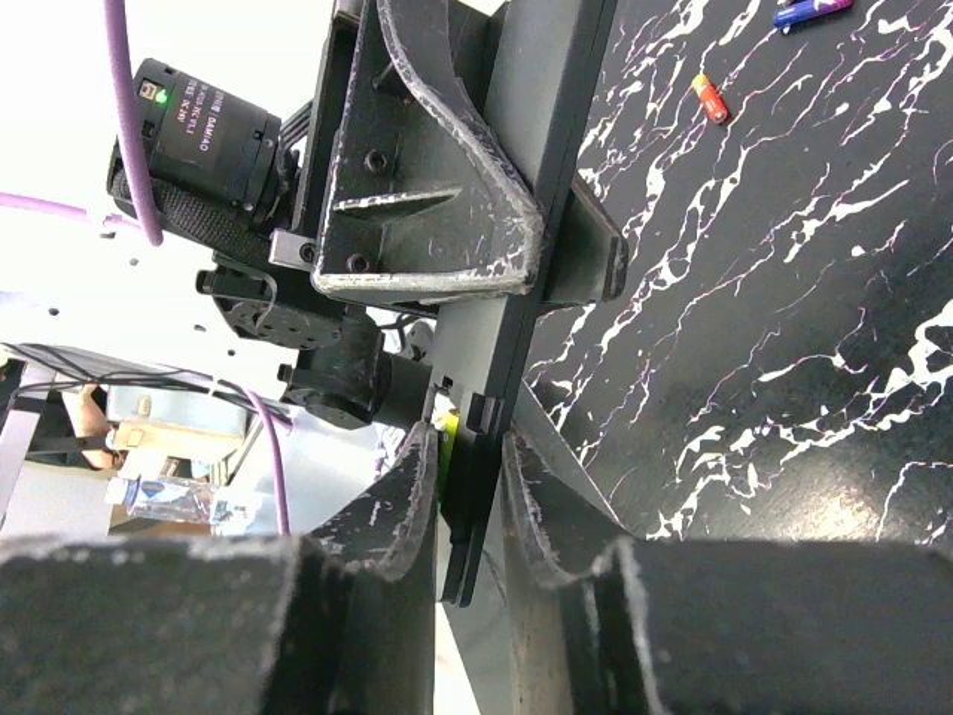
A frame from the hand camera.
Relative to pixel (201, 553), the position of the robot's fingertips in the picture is higher.
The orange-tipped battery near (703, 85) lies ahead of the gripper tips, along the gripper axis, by 31.7 cm.
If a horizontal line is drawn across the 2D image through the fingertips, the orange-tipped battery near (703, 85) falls above it.
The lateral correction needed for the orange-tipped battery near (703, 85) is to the right.
